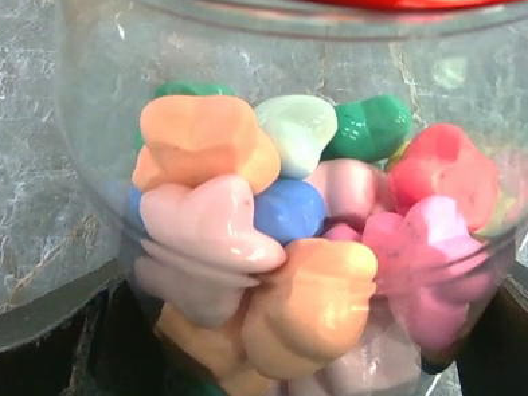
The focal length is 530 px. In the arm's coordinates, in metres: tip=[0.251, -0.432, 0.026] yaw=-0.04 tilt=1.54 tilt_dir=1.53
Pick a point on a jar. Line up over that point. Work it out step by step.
Jar: pixel (317, 142)
Where the gripper would land: (306, 264)
Error right in the image ≈ -0.011 m, ignoring height (the point only appears right of the landing spot because of the viewpoint)
Error up in the image ≈ -0.023 m, ignoring height (the point only appears above the landing spot because of the viewpoint)
Image right, in the arm's axes = (cos(yaw), sin(yaw)) = (cos(-0.04), sin(-0.04)) = (0.999, -0.040)
Image up, in the arm's axes = (-sin(yaw), cos(yaw)) = (0.040, 0.999)
Move = error right × image right + error up × image up = -0.011 × (0.999, -0.040) + (-0.023) × (0.040, 0.999) = (-0.012, -0.023) m
New position = tip + move = (0.251, -0.432) + (-0.012, -0.023) = (0.239, -0.455) m
Length of the move = √((-0.012)² + (-0.023)²) = 0.026 m
Already lined up (within 0.02 m)? 0.026 ≥ 0.02, so no
